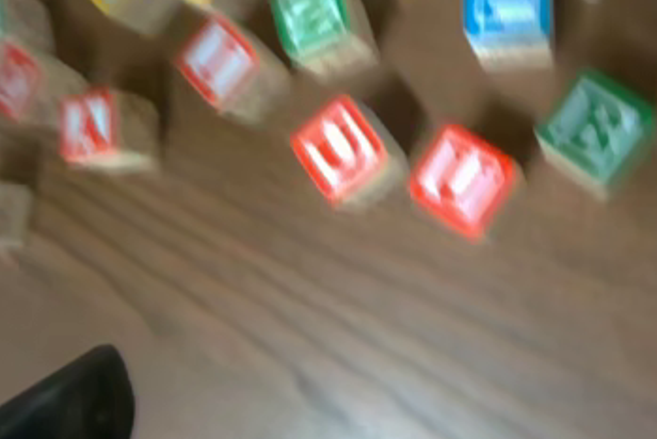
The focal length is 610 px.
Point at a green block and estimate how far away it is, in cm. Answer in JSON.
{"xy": [595, 130], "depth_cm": 20.7}
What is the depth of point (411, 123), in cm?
25.9
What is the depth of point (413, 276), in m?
0.250
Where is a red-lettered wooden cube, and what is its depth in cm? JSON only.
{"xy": [467, 174], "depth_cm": 21.8}
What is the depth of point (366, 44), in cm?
25.7
